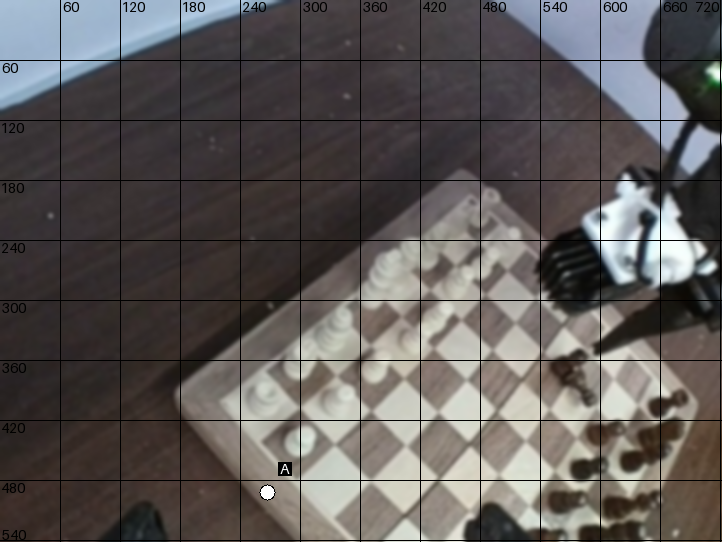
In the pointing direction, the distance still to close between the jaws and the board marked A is 0.131 m.
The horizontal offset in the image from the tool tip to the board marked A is 0.027 m to the left.
